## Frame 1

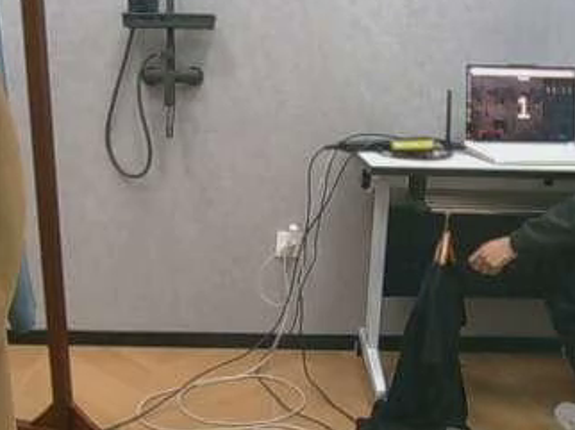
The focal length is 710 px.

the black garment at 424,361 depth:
6 ft
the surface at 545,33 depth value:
8 ft
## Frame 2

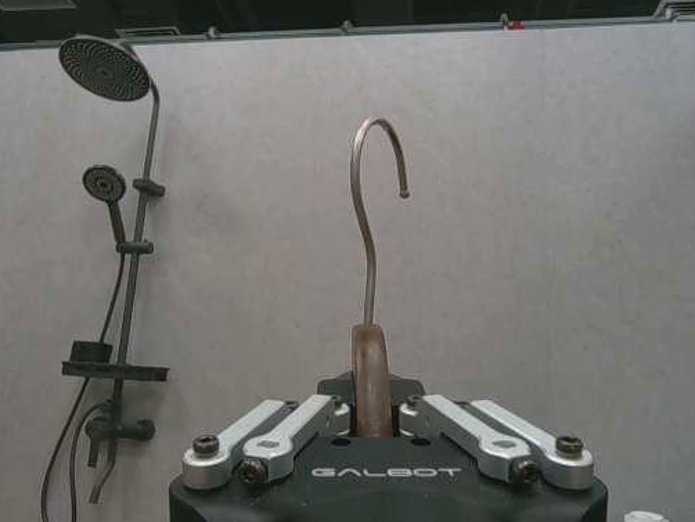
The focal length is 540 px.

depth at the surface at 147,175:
5 ft
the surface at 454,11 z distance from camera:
14 ft
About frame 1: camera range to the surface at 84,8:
7 ft
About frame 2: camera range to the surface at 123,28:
14 ft
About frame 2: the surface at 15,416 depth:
5 ft
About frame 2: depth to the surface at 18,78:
6 ft
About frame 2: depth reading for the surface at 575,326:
5 ft
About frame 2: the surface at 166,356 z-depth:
5 ft
